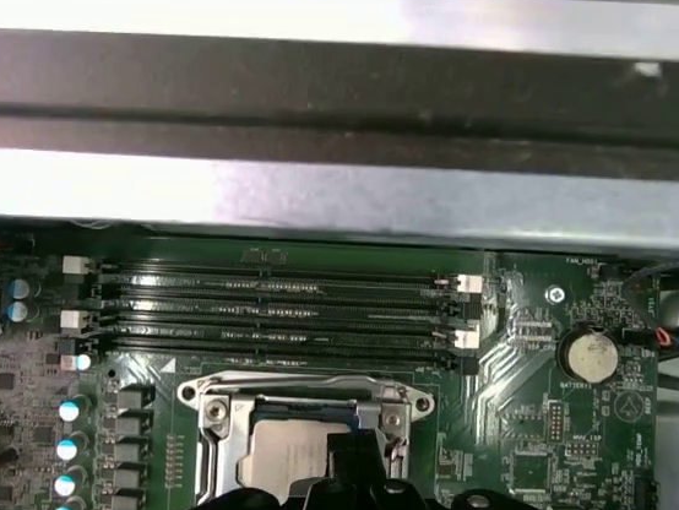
Of the surface at (419, 503) and the surface at (561, 395), the more distant from the viewpoint is the surface at (561, 395).
Of the surface at (574, 184) and the surface at (10, 430), the more distant from the viewpoint is the surface at (10, 430).
Looking through the camera, the surface at (164, 350) is about 19 cm away.
The surface at (131, 264) sits 19 cm from the camera.
Relative to the camera, the surface at (506, 456) sits at a depth of 20 cm.
distance from the surface at (574, 184) to the surface at (131, 264) is roughly 18 cm
